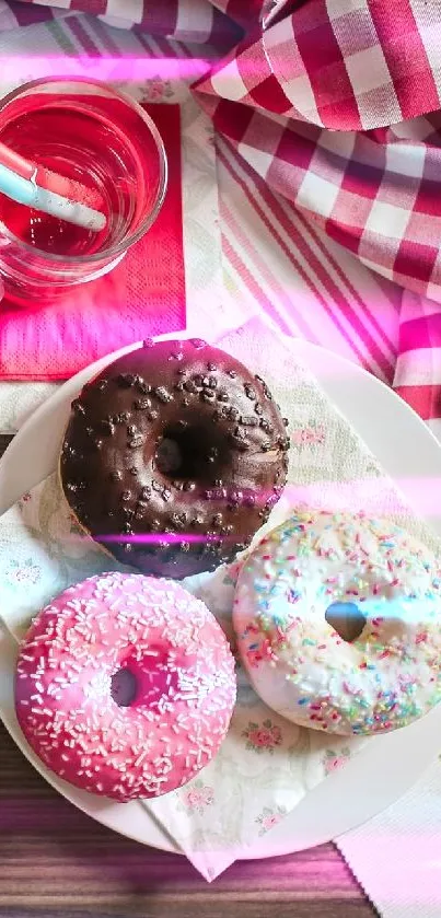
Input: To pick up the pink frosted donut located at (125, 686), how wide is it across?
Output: That'd be about 87 millimeters.
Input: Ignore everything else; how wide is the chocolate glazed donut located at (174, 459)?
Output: Approximately 90 millimeters.
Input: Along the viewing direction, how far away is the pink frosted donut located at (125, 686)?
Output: Maybe 660 millimeters.
